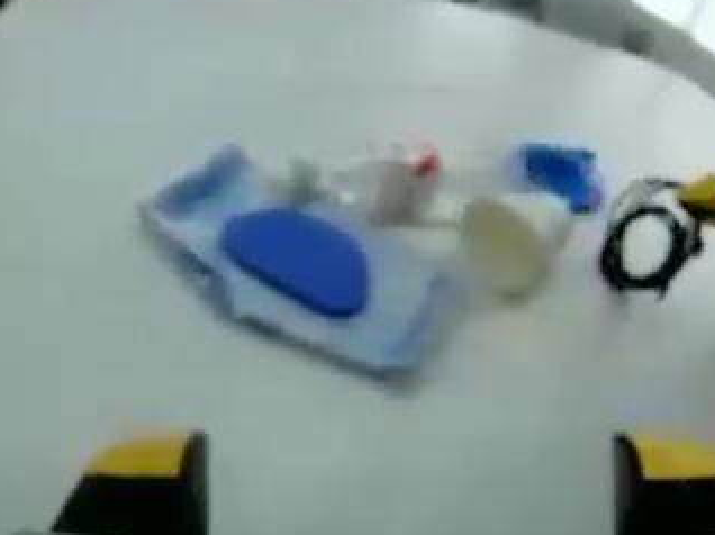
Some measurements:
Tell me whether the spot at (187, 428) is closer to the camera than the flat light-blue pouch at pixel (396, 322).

yes

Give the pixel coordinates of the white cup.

(513, 246)

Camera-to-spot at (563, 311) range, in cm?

35.0 centimeters

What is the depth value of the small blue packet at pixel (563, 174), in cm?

47.2 centimeters

